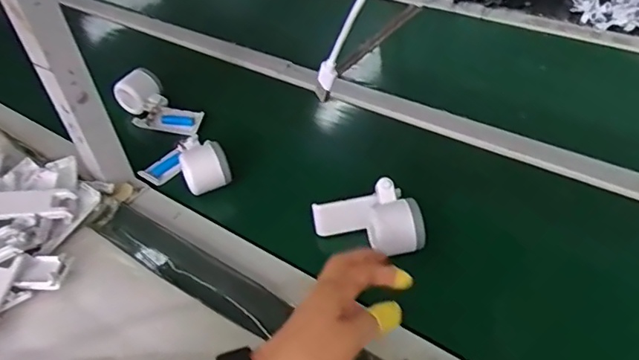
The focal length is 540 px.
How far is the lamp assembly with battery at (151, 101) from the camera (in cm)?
80.7
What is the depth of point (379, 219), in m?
0.58
